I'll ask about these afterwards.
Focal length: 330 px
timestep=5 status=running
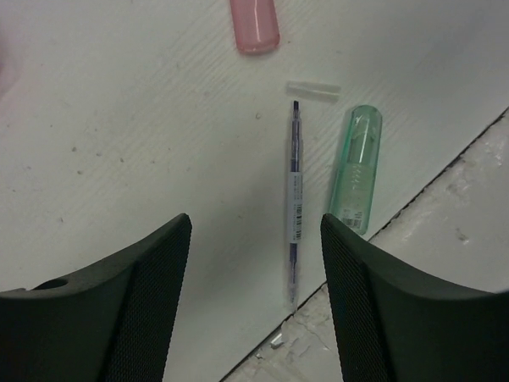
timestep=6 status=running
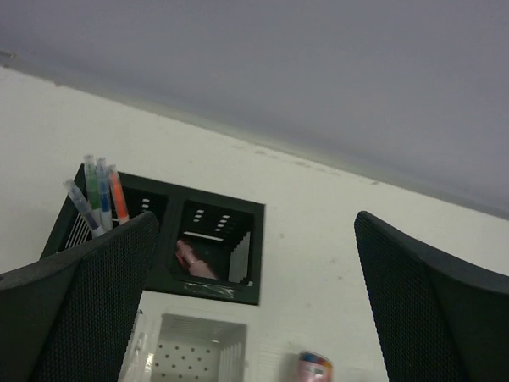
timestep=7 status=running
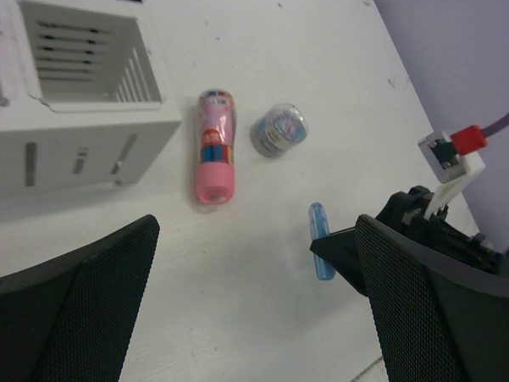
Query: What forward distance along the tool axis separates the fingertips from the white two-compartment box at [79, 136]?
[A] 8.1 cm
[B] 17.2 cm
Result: A
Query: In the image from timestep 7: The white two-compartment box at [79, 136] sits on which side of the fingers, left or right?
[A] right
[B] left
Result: B
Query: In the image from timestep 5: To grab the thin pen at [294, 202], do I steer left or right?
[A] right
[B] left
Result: A
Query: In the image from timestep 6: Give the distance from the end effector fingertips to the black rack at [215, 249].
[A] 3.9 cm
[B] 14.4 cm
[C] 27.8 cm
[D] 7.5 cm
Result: C
